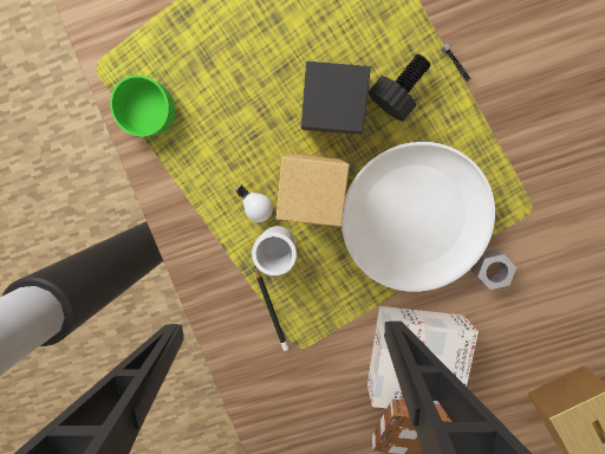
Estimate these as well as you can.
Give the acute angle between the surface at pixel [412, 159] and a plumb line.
Approximately 66 deg.
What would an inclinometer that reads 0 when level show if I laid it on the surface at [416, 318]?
Approximately 90 deg.
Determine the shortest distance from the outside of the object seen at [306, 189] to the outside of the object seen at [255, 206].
Approximately 0.014 m.
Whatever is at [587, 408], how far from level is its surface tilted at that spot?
Approximately 1 deg.
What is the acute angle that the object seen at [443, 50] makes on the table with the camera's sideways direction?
Approximately 50 deg.
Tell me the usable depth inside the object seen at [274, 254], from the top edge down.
Approximately 0.044 m.
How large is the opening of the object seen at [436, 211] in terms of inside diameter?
Approximately 0.163 m.
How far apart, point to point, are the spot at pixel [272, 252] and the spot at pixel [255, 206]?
Approximately 0.067 m.
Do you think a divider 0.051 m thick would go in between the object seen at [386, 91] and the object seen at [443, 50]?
No.
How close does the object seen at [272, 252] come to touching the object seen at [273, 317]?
Approximately 0.016 m.
